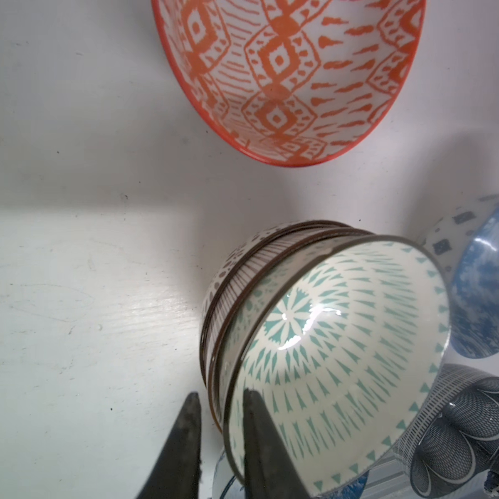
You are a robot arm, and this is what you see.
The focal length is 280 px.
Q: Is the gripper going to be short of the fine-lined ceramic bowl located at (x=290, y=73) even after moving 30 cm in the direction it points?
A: No
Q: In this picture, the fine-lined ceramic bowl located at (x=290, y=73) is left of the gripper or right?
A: right
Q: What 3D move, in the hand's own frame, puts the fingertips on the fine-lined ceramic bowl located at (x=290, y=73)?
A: Right: 3.6 cm; up: 9.8 cm; forward: 11.7 cm
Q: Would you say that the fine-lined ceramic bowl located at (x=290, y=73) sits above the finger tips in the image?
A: Yes
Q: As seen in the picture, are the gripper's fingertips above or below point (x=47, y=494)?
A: Above
